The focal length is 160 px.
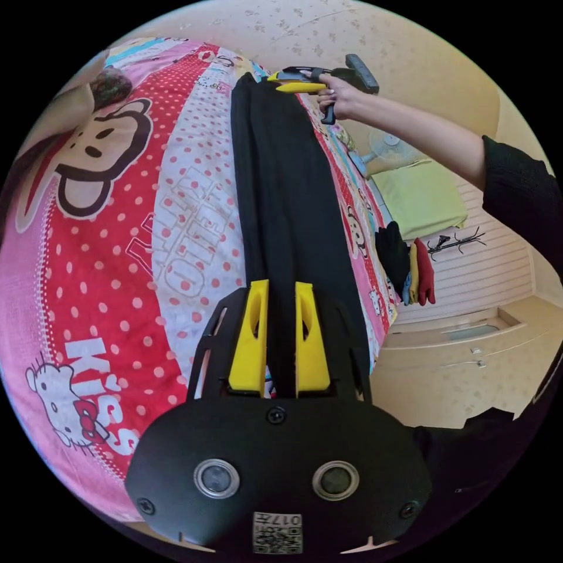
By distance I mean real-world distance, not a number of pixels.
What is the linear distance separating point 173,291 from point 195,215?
85 millimetres

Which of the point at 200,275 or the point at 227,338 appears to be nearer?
the point at 227,338

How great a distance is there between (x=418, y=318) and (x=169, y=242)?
8.723 ft

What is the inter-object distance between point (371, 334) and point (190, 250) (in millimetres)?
432

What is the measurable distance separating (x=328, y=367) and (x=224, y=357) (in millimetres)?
47

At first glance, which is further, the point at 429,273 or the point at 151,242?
the point at 429,273

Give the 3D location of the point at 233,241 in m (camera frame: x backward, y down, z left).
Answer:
(-0.183, -0.053, 0.058)

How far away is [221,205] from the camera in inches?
7.01

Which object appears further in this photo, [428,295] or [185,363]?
[428,295]

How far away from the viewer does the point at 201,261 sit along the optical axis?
15.2cm

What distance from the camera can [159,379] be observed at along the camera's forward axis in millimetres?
101

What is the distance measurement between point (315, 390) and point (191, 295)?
0.425ft

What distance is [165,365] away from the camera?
10.8cm

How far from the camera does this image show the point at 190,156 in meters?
0.15

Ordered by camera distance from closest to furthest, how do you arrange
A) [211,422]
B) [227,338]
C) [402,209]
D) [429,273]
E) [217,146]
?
[211,422] < [227,338] < [217,146] < [429,273] < [402,209]

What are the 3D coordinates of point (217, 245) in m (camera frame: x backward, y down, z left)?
(-0.167, -0.045, 0.071)

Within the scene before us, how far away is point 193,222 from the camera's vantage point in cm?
15.2

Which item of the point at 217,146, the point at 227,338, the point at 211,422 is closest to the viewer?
the point at 211,422

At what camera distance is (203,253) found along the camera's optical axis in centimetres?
15.5

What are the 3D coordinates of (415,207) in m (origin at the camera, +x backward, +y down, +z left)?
(-1.410, -0.924, -1.527)

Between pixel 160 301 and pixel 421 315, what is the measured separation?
2658 millimetres

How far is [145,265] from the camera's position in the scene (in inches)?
4.49

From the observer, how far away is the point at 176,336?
0.12m
